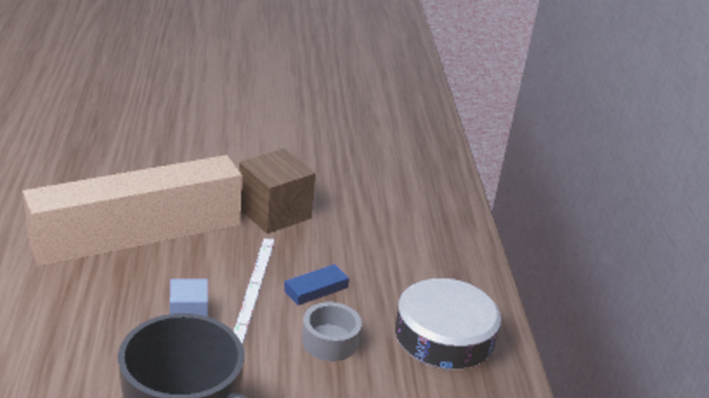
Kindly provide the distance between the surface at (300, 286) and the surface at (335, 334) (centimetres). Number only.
6.0

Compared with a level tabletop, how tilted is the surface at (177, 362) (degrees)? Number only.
86

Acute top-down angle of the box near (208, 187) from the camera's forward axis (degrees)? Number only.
59

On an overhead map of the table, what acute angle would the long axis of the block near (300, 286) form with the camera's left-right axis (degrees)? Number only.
35

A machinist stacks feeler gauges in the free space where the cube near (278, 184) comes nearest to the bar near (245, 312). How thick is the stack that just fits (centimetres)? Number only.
1.7

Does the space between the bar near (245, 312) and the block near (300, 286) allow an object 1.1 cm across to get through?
yes

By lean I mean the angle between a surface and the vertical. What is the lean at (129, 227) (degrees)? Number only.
0

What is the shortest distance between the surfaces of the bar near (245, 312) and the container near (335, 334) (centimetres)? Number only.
4.7

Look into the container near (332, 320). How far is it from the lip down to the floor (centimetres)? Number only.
2.1

